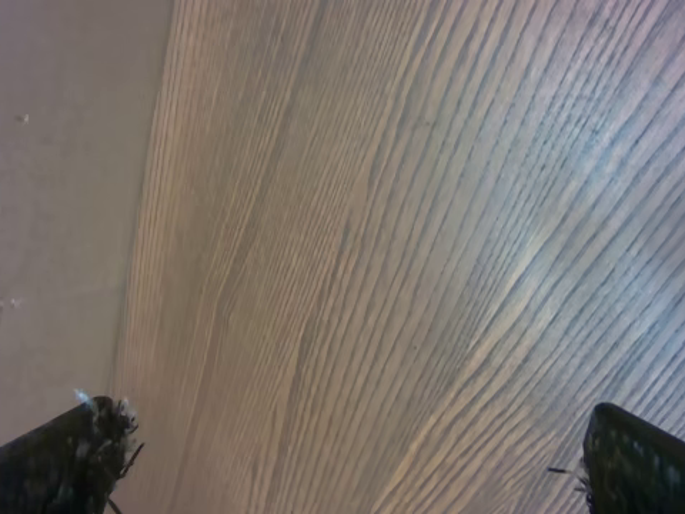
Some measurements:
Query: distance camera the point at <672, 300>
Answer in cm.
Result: I'd estimate 22.1 cm.
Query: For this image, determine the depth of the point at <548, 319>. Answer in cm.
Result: About 26.0 cm from the camera.
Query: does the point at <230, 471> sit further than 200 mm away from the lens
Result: yes
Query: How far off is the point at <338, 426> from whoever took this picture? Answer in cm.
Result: Depth: 37.6 cm.
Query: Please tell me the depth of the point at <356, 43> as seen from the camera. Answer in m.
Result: That's 0.310 m.
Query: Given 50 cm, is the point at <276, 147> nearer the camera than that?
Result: yes
